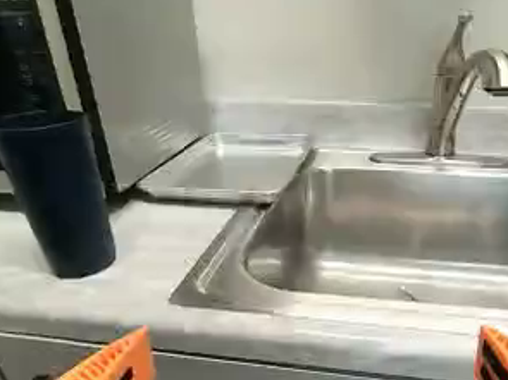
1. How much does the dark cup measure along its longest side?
I'd say 180mm.
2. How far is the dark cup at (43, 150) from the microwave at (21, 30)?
I'd say 192mm.
